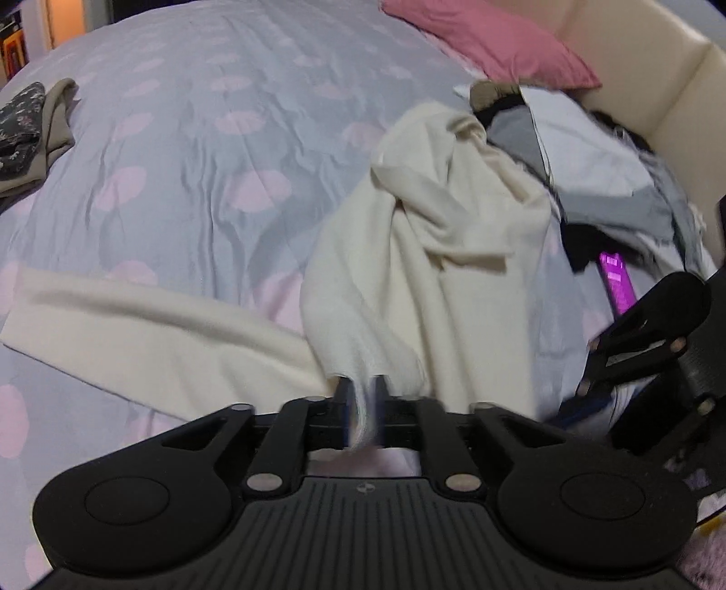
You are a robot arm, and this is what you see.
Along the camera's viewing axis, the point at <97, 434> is seven inches out.
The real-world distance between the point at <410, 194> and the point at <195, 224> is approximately eight inches.
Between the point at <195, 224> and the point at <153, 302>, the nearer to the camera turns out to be the point at <153, 302>.
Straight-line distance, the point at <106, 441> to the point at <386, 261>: eleven inches.
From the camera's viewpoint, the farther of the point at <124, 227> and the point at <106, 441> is the point at <124, 227>.
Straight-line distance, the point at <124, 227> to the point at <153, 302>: five inches.
